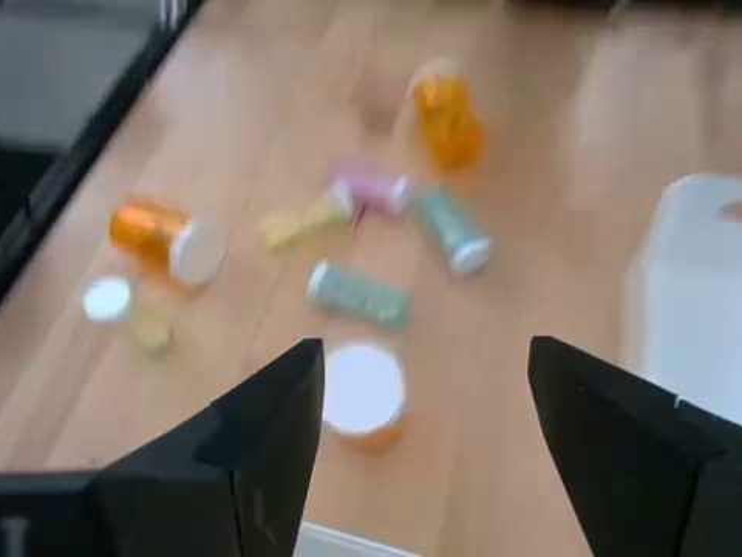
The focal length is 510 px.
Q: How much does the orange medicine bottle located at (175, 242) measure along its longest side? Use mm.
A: 78 mm
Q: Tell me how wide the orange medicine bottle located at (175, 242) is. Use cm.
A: 4.4 cm
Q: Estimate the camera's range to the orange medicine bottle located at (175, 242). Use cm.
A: 31.9 cm
